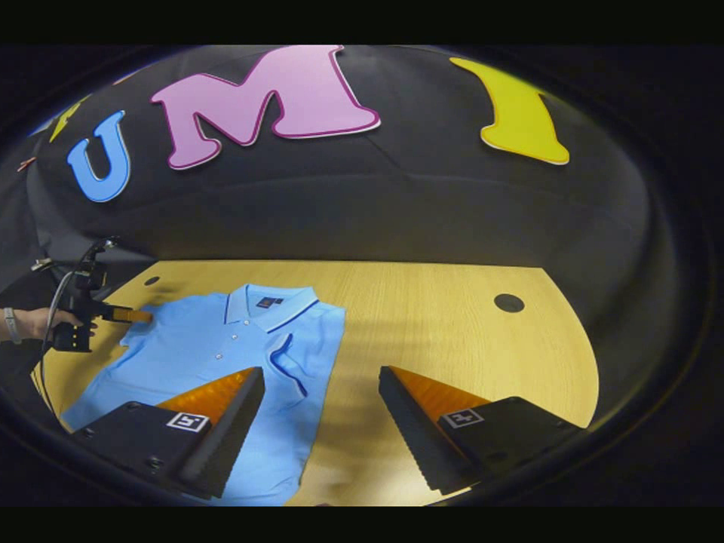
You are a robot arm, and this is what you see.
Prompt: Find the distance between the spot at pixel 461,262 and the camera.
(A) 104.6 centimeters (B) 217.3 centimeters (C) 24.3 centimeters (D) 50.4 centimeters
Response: D

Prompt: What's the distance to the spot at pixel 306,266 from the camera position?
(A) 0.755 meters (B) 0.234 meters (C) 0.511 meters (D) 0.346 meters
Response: C

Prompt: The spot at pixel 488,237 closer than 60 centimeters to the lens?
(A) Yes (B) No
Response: A

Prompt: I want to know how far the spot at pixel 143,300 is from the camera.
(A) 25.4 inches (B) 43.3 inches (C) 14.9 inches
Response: C

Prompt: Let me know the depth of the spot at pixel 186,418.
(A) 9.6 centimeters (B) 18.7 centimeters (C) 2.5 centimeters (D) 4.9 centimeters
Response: D

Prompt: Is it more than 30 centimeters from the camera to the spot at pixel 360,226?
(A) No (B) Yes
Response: B

